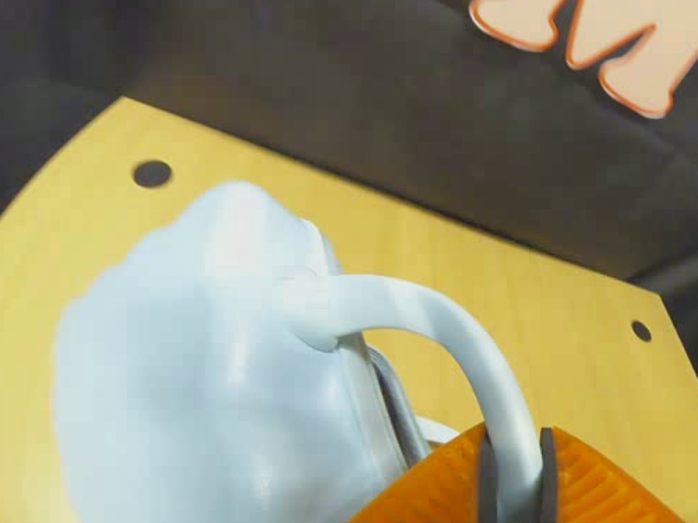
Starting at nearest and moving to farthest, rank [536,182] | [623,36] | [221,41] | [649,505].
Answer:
[649,505]
[623,36]
[221,41]
[536,182]

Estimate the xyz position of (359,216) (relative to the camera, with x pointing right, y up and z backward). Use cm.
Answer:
(1.3, 7.1, -63.6)

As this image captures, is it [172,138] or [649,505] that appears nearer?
[649,505]

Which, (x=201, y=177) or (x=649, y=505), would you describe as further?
(x=201, y=177)

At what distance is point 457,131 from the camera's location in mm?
562

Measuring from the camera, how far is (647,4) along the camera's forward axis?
358 mm

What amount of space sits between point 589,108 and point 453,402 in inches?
17.97

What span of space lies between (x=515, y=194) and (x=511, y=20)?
0.308 m

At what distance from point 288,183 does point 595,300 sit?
1.854 feet

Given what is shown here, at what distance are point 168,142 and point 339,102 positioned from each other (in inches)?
10.20

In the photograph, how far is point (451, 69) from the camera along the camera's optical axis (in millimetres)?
486

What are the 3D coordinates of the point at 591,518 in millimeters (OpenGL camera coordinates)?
(51, -73, -81)

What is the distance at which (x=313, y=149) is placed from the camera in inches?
24.95

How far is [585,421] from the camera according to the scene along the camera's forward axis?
0.496 metres

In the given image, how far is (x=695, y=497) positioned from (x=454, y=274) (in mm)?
550

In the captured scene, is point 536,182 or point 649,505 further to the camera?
point 536,182

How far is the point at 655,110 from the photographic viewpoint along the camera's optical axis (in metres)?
0.468

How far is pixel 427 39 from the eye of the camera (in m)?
0.460

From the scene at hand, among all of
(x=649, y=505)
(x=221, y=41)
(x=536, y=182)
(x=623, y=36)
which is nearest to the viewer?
(x=649, y=505)

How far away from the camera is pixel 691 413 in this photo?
56.1cm

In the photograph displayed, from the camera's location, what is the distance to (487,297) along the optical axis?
609 millimetres

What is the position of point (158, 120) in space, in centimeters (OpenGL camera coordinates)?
(-31.3, 22.7, -61.5)

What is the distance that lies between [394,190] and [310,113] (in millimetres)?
188
